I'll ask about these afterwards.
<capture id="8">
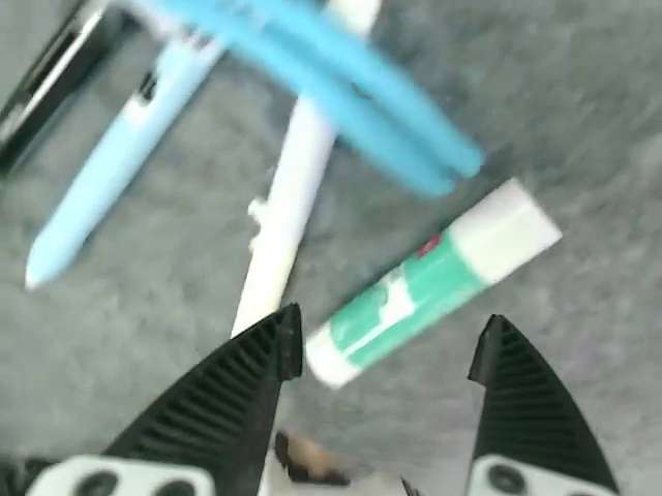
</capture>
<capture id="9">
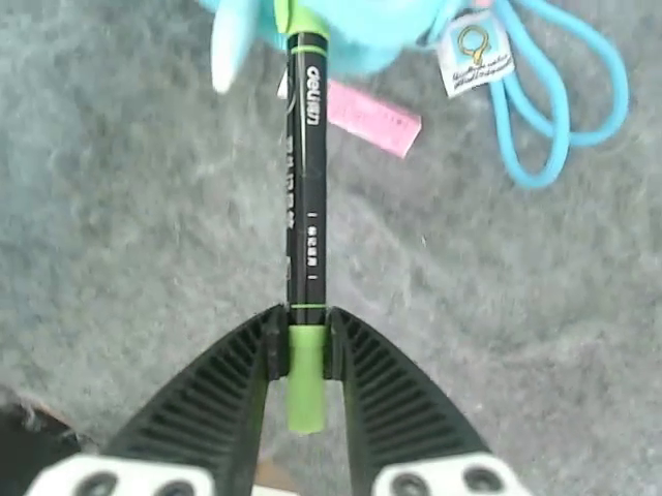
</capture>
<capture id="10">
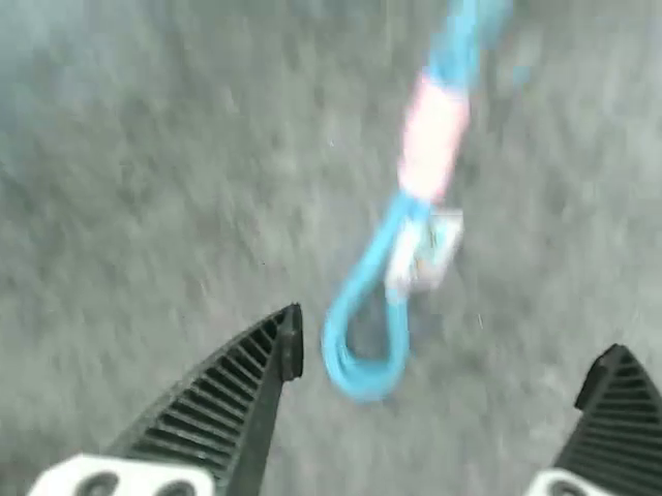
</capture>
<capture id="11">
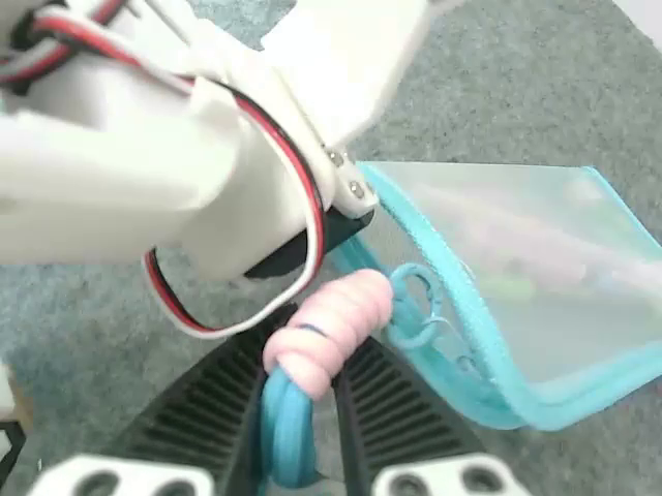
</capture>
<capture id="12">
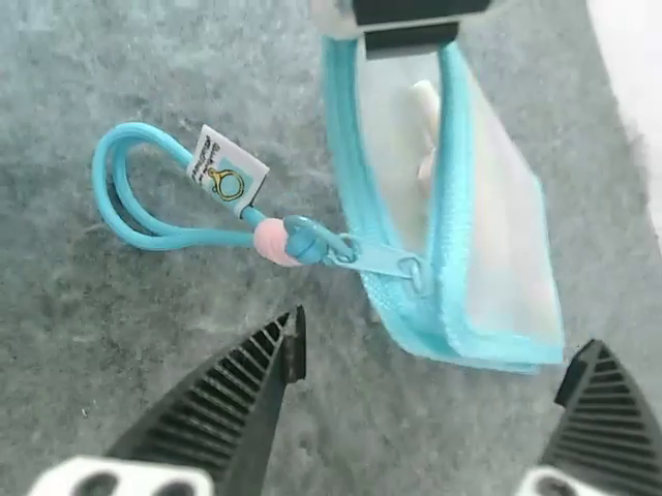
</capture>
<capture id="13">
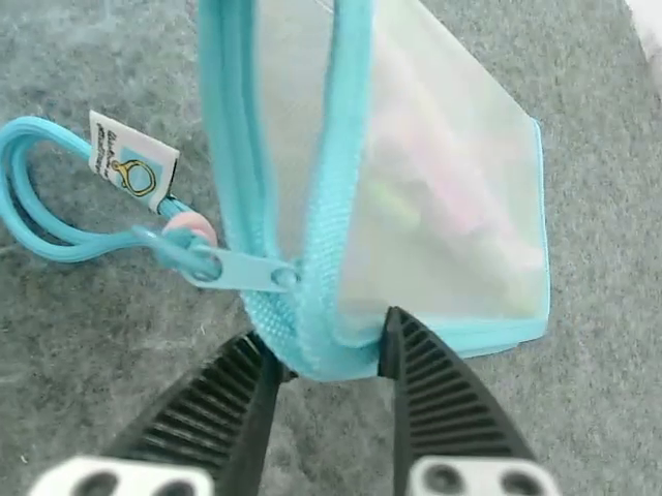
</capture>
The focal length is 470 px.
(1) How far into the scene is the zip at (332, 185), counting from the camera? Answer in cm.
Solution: Roughly 13 centimeters
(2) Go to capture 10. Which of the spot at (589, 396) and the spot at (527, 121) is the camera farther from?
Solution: The spot at (527, 121)
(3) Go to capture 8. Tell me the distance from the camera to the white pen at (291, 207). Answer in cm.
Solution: Roughly 13 centimeters
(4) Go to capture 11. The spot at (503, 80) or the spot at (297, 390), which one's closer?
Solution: The spot at (297, 390)
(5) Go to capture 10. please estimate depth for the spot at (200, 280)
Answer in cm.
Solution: Roughly 19 centimeters
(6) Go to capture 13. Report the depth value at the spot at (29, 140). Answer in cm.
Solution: Roughly 18 centimeters
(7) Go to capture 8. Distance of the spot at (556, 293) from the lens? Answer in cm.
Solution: Roughly 15 centimeters
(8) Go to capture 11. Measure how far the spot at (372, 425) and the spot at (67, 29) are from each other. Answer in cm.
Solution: Roughly 9 centimeters
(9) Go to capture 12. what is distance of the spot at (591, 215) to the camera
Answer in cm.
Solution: Roughly 37 centimeters
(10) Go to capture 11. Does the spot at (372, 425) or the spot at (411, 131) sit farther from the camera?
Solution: The spot at (411, 131)
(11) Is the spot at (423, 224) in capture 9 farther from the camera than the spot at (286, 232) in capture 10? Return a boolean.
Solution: True
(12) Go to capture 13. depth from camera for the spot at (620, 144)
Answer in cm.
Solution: Roughly 34 centimeters
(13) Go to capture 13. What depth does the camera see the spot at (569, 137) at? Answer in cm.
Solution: Roughly 32 centimeters
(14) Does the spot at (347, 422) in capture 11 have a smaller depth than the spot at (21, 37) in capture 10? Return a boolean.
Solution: True
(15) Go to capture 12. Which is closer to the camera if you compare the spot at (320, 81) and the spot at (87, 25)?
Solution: The spot at (87, 25)
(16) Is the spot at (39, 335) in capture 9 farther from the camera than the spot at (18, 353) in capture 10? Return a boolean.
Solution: True
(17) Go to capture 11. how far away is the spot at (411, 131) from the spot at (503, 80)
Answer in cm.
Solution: Roughly 9 centimeters
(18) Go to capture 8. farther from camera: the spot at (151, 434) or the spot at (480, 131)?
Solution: The spot at (480, 131)
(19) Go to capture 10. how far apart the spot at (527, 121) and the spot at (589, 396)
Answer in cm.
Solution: Roughly 13 centimeters
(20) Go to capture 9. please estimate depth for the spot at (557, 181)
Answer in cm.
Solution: Roughly 22 centimeters
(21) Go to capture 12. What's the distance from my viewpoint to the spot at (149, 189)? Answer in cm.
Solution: Roughly 22 centimeters
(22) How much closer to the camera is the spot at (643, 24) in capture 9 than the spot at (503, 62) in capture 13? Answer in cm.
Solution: 11 centimeters
